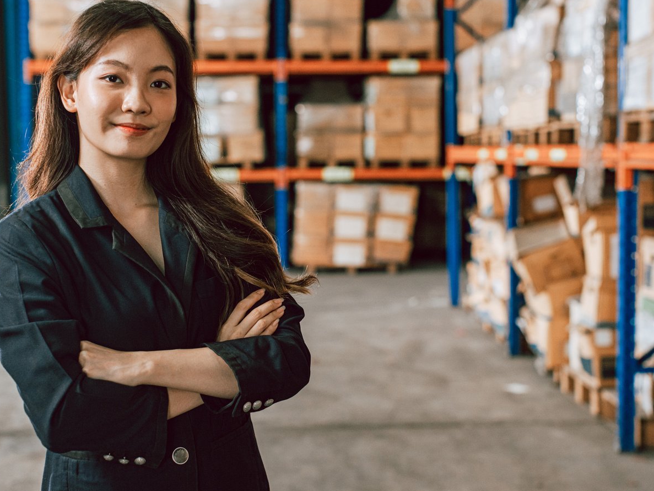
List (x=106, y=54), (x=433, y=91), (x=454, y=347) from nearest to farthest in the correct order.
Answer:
(x=106, y=54), (x=454, y=347), (x=433, y=91)

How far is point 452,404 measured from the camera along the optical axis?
501cm

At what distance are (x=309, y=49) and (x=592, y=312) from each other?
5470 mm

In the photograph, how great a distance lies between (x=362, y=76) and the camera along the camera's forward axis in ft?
34.8

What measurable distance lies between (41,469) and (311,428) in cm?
139

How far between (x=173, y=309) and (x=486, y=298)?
222 inches

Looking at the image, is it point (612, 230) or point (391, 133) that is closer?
point (612, 230)

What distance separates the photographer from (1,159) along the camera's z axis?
35.6 feet

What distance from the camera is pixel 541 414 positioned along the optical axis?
4.81m

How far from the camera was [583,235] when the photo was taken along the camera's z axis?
16.6ft

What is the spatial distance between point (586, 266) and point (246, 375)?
13.2 feet

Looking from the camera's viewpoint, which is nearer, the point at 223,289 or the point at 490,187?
the point at 223,289

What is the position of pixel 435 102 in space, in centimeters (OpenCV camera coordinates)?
(119, -157, 932)

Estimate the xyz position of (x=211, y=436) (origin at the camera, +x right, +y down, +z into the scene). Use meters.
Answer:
(-0.23, 0.38, 1.68)

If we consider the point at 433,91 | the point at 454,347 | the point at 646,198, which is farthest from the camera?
the point at 433,91

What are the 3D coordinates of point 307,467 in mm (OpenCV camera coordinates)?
(-94, 1057, 4066)

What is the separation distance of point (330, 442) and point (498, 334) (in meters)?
2.63

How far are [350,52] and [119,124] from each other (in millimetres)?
7975

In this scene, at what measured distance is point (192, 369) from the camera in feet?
5.25

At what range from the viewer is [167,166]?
1.83 m

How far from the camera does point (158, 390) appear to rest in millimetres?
1580

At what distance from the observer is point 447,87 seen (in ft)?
27.0
